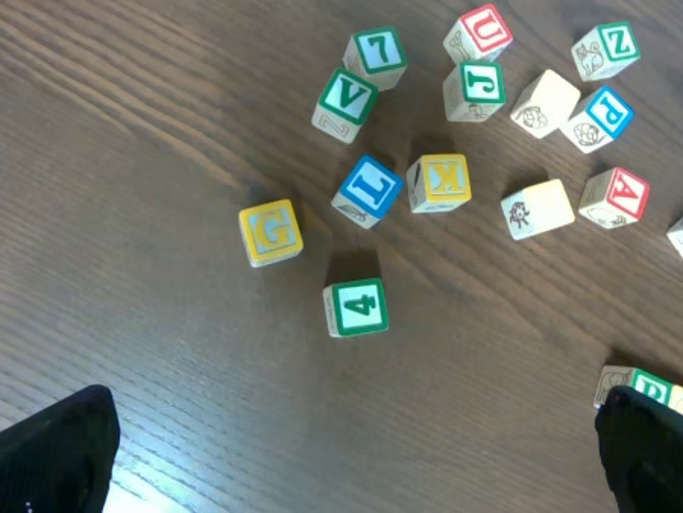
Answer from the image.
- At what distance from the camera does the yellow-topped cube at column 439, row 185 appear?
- 304 millimeters
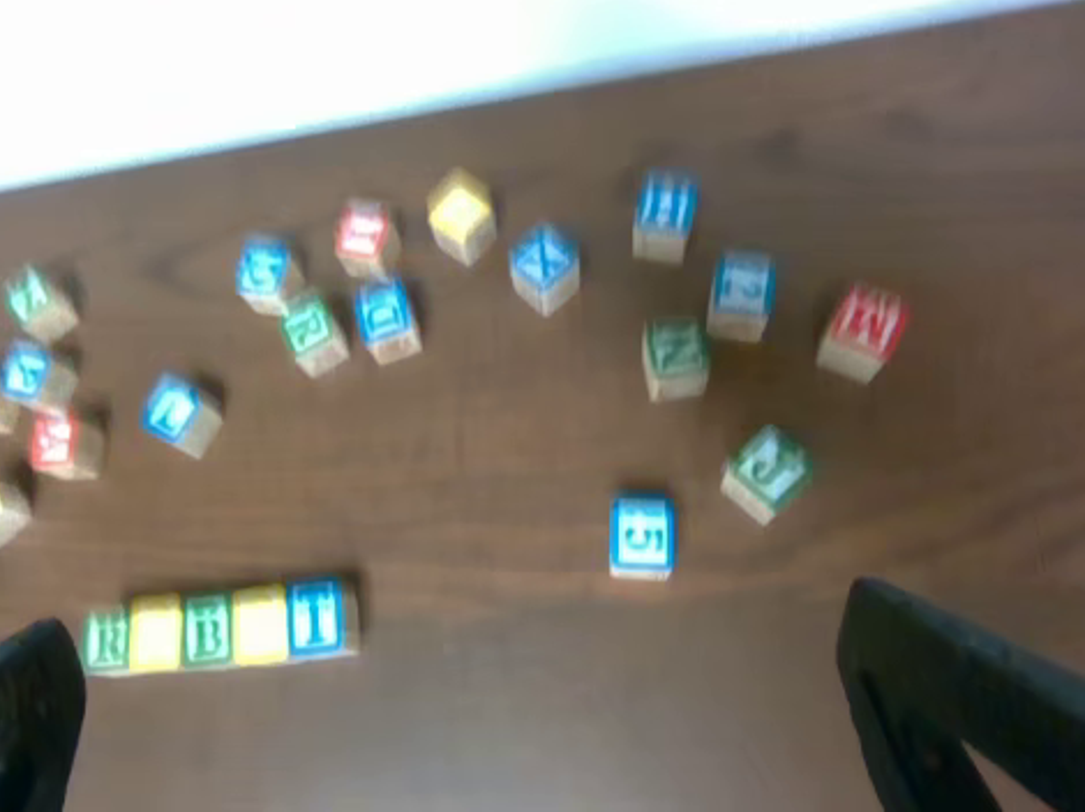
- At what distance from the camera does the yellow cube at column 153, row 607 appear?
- 412 millimeters
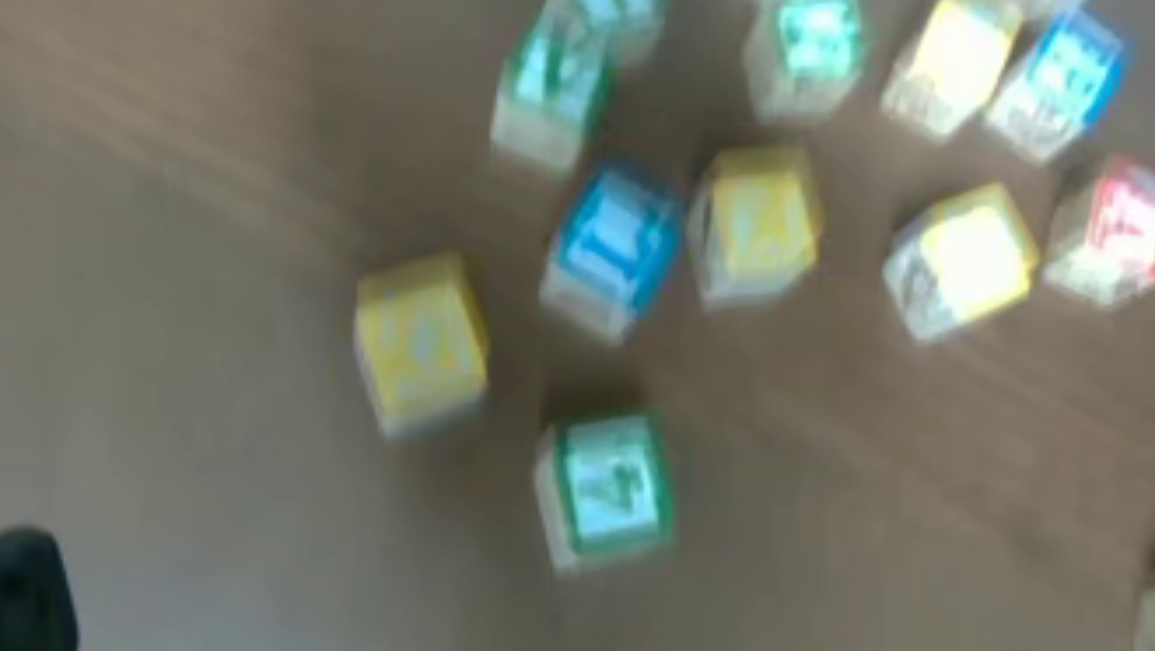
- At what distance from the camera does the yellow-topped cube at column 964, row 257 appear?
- 366 millimeters
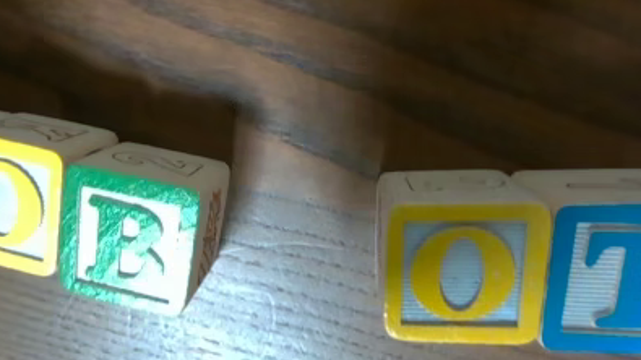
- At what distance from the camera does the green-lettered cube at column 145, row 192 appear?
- 108 millimeters
